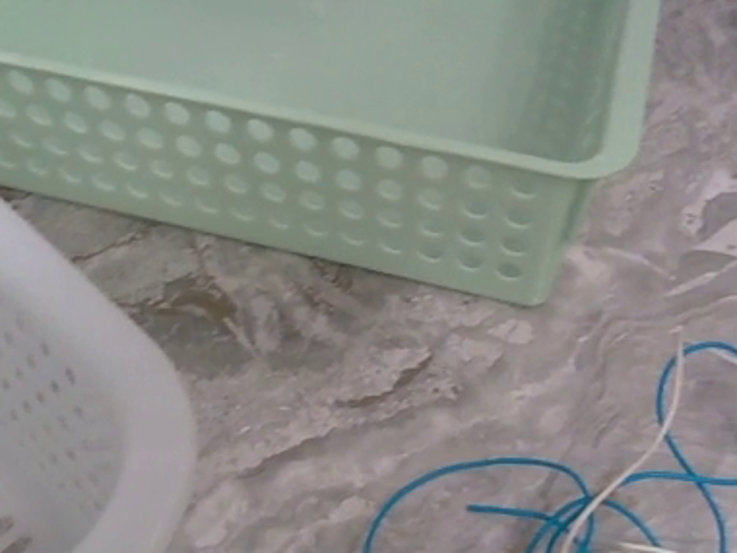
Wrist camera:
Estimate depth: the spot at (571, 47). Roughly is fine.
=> It's about 39 cm away.
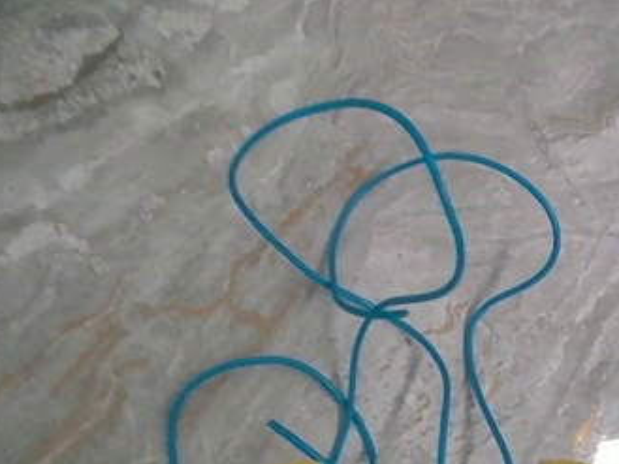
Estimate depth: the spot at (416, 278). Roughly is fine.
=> It's about 20 cm away.
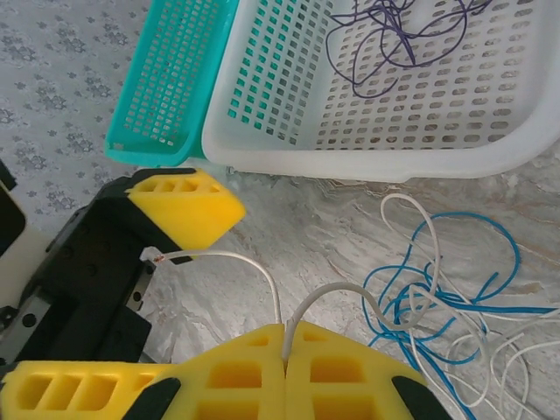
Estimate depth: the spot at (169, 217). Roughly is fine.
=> It's about 19 cm away.
